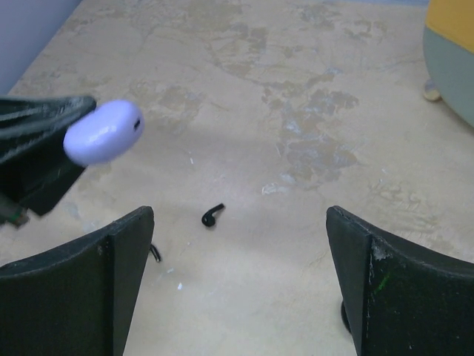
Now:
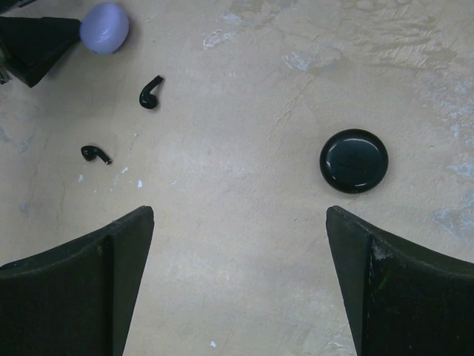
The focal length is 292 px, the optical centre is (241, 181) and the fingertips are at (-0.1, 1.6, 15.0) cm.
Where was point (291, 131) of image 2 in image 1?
[320, 275]
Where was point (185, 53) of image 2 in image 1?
[246, 193]
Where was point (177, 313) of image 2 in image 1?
out of view
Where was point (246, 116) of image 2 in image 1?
[285, 252]
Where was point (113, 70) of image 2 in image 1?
[187, 188]
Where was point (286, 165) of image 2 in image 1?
[311, 303]
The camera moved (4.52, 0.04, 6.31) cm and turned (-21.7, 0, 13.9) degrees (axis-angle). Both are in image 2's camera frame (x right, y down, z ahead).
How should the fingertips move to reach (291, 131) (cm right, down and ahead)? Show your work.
Match in image 1: (320, 275)
Lens distortion: small
Without the rotation = (320, 275) rotated by (21.7, 0, -13.9) degrees = (324, 142)
Shift in x = 324 - 291 = 33 px
Pixels from centre = 324 - 241 = 83 px
Depth = (focal length × move right - pixels from centre × move ahead) / shift = (292 × 4.52 - 83 × 6.31) / 33 = (1319.84 - 523.73) / 33 = 796.11 / 33 = 24.1 cm
Right of the camera = (x - centre x) × depth / focal length = (291 - 241) × 24.1 / 292 = 4.1 cm
Down from the camera = (y - centre y) × depth / focal length = (131 - 181) × 24.1 / 292 = -4.1 cm
From the fingertips = (right, down, depth) - fingertips = (4.1, -4.1, 24.1) - (-0.1, 1.6, 15.0) = (4.2, -5.7, 9.1) cm
Between the fingers? no
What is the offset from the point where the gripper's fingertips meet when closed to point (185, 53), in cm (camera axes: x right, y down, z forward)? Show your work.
Match in image 1: (246, 193)
Lens distortion: small
Without the rotation = (246, 193) rotated by (21.7, 0, -13.9) degrees = (235, 78)
Shift in x = 235 - 185 = 50 px
Pixels from centre = 235 - 241 = -6 px
Depth = (focal length × move right - pixels from centre × move ahead) / shift = (292 × 4.52 - (-6) × 6.31) / 50 = (1319.84 - (-37.86)) / 50 = 1357.7 / 50 = 27.2 cm
Right of the camera = (x - centre x) × depth / focal length = (185 - 241) × 27.2 / 292 = -5.2 cm
Down from the camera = (y - centre y) × depth / focal length = (53 - 181) × 27.2 / 292 = -11.9 cm
From the fingertips = (right, down, depth) - fingertips = (-5.2, -11.9, 27.2) - (-0.1, 1.6, 15.0) = (-5.1, -13.5, 12.2) cm
Between the fingers? no
